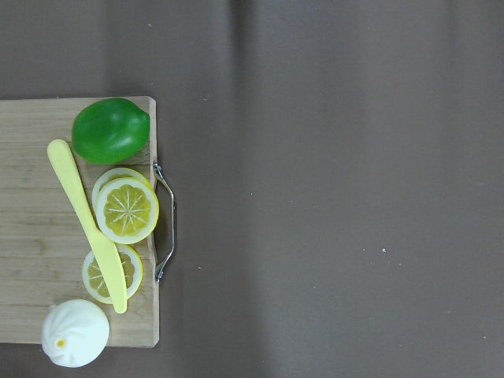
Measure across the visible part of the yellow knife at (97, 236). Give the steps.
Real size ≈ 16.7 cm
Edge pixels: (55, 140), (126, 303)
Apparent size = sqrt((126 - 55)^2 + (303 - 140)^2) = 178 px
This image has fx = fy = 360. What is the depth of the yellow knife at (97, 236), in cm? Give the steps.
Distance from the camera = focal length * real size / apparent size = 360 * 16.7 / 178 = 33.8 cm
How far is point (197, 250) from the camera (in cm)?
35.7
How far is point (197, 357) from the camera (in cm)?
35.8
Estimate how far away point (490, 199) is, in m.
0.336
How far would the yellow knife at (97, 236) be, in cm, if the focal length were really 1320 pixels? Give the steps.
Distance from the camera = focal length * real size / apparent size = 1320 * 16.7 / 178 = 123.8 cm
